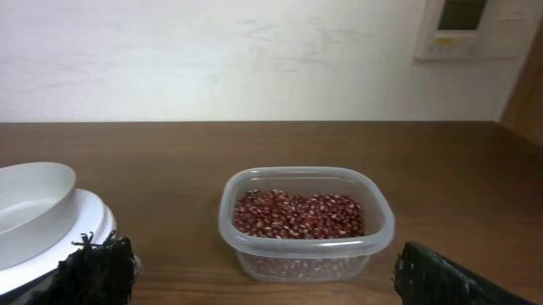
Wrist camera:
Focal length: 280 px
(1) For alignment with the bowl near <52, 219>, is a rightward move of the end effector required? Answer yes or no.
Solution: no
(2) Determine if the end effector, advanced 70 millimeters along its pointing direction, would still be short of the bowl near <52, 219>. Answer yes or no.
Solution: yes
